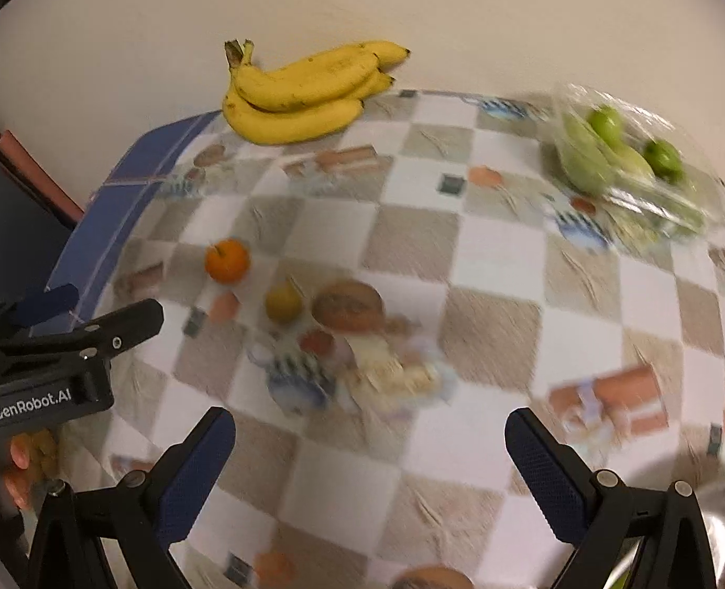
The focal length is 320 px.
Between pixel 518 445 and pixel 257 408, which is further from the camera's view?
pixel 257 408

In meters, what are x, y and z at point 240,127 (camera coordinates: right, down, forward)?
(-0.141, -0.196, 0.318)

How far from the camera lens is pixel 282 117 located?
0.304m

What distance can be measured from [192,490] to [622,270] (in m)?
0.286

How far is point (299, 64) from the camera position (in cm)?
29.2

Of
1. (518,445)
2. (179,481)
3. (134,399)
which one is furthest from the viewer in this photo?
(134,399)

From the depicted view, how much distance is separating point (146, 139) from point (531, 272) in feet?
2.237

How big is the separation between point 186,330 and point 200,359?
1.30 inches

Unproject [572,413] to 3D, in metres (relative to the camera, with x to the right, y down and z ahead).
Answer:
(0.132, 0.072, 0.159)

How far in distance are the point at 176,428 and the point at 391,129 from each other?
0.343 m

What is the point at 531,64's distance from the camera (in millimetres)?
249

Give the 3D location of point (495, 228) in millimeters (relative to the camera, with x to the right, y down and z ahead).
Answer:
(100, -51, 225)

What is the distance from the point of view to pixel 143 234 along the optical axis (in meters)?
0.325

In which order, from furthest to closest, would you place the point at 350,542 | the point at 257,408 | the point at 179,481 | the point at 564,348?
the point at 257,408, the point at 564,348, the point at 350,542, the point at 179,481

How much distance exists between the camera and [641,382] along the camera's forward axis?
15.2cm

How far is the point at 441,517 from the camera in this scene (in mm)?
152

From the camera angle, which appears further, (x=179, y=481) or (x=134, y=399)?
(x=134, y=399)

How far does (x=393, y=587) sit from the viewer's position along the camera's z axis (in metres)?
0.135

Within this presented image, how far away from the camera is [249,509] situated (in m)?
0.174

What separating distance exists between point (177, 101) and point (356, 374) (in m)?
0.562

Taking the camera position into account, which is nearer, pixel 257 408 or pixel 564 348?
pixel 564 348

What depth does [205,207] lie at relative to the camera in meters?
0.311

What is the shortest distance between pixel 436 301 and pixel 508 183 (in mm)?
129
